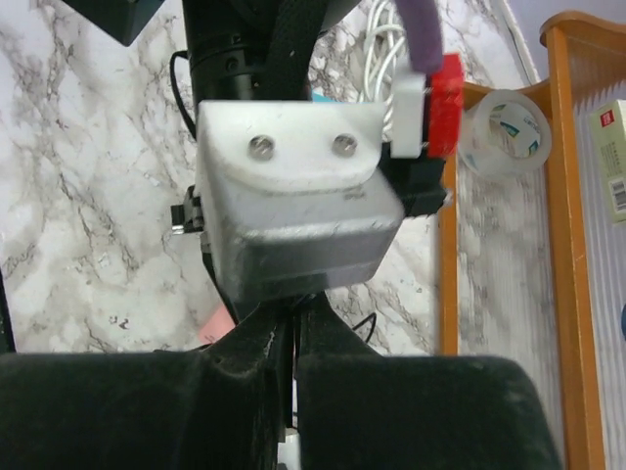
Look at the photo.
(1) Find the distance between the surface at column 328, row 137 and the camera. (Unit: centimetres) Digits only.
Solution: 8.8
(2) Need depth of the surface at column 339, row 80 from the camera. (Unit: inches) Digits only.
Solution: 19.7
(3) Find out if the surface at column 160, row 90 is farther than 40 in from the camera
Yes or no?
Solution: no
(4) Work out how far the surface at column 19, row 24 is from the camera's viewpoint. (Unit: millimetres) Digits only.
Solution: 412
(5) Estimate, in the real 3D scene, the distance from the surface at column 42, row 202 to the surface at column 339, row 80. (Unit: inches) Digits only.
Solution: 14.5
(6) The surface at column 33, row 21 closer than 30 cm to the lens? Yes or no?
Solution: no
